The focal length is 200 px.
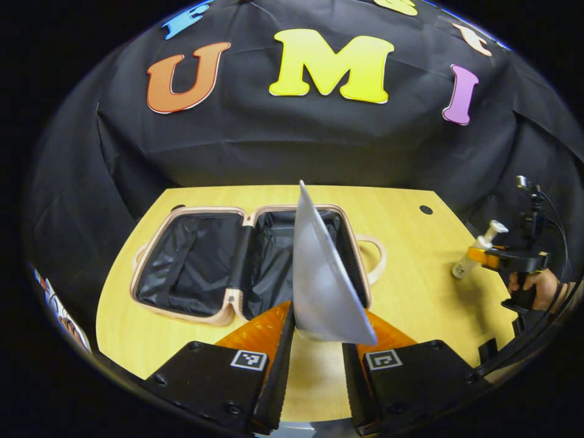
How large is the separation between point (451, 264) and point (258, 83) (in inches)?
30.59

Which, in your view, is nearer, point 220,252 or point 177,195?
point 220,252

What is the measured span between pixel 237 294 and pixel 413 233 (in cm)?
48.1

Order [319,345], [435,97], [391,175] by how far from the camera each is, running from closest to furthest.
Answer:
[319,345], [435,97], [391,175]

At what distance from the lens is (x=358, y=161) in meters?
0.58

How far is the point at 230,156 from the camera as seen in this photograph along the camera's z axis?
1.922ft

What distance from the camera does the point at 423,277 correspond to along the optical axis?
0.35m

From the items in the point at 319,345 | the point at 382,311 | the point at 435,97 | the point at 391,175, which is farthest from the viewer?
the point at 391,175

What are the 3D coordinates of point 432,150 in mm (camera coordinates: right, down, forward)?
(486, -284, 517)

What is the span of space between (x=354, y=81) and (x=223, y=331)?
28.55 inches

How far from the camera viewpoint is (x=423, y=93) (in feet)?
1.22

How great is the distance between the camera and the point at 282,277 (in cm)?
37.0

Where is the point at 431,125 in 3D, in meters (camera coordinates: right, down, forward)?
(0.441, -0.359, 0.447)

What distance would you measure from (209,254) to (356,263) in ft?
0.98

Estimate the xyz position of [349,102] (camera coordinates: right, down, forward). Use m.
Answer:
(0.148, -0.379, 0.444)

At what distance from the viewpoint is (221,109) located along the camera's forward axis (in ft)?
1.56

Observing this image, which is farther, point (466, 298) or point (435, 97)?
point (435, 97)

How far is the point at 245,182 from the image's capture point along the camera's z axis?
2.161 feet

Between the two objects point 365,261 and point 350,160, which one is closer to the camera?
point 365,261

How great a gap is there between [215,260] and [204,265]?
0.090ft

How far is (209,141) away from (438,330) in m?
0.83

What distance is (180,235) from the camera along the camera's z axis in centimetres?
42.6

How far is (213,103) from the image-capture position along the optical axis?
45.9cm
